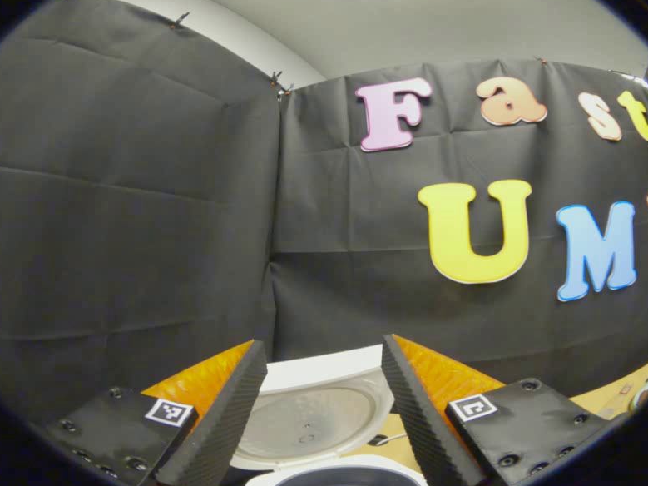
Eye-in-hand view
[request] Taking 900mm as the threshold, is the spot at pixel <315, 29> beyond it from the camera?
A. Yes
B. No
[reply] A
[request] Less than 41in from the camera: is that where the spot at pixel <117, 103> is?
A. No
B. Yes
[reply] B
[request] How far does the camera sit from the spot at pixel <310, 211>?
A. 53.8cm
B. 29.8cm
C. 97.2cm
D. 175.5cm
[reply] C
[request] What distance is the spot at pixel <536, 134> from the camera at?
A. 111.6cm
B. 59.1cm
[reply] B
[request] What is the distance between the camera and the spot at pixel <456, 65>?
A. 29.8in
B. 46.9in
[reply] A
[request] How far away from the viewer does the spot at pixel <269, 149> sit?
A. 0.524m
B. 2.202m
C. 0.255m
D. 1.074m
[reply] D
